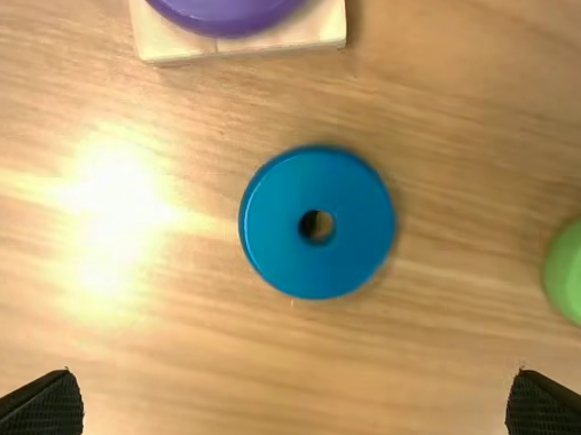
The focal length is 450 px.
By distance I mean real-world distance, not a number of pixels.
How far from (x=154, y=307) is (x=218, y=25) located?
13.2 cm

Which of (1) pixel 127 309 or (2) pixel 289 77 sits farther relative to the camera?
(1) pixel 127 309

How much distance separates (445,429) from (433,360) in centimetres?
4.0

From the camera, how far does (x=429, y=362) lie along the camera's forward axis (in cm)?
21.7

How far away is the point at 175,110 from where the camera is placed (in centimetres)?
19.9

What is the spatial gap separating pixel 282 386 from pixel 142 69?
16.4 centimetres

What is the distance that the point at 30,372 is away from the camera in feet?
0.734

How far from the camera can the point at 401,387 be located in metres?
0.219

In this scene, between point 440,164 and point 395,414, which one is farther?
point 395,414

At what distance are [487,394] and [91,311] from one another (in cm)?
20.2

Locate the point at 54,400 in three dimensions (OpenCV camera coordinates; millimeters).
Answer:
(-46, 35, 84)

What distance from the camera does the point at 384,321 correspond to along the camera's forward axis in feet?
0.701

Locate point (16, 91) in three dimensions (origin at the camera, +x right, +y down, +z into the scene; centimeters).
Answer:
(-12.3, -5.7, 20.0)

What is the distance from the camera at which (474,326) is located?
0.213 meters

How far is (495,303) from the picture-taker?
211 millimetres

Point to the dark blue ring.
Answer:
(316, 222)

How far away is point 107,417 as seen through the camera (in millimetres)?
227
